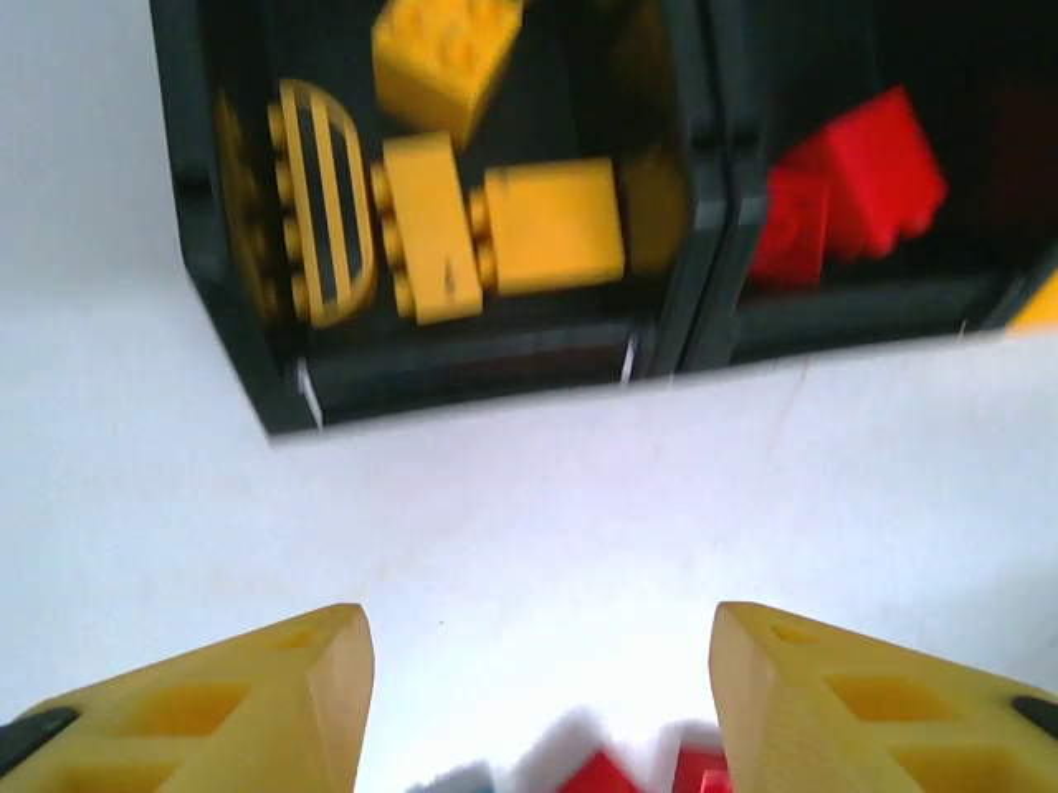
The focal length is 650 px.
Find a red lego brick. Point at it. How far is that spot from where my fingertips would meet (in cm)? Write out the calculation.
Where the fingertips would meet: pixel (540, 637), depth ~ 9.4 cm
Red lego brick: pixel (872, 152), depth ~ 20.8 cm
Ahead = object depth - fingertip depth = 20.8 - 9.4 = 11.4 cm
Right of the fingertips ~ 10.9 cm
Down from the fingertips ~ -11.3 cm
Total distance = sqrt(ahead**2 + right**2 + down**2) = sqrt(11.4**2 + 10.9**2 + (-11.3)**2) = 19.4 cm
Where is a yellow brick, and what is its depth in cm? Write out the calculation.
Location: (424, 232)
Edges: (383, 236), (466, 221)
Size in the image = sqrt((466 - 383)**2 + (236 - 221)**2) = 84 px
Actual size ~ 2.4 cm
Distance = focal length * actual size / size in the image = 650 * 2.4 / 84 = 18.6 cm
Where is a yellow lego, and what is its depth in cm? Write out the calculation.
Location: (546, 222)
Edges: (474, 235), (618, 217)
Size in the image = sqrt((618 - 474)**2 + (235 - 217)**2) = 145 px
Actual size ~ 4.3 cm
Distance = focal length * actual size / size in the image = 650 * 4.3 / 145 = 19.3 cm
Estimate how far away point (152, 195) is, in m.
0.203
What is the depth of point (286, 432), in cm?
17.9
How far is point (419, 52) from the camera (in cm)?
17.7
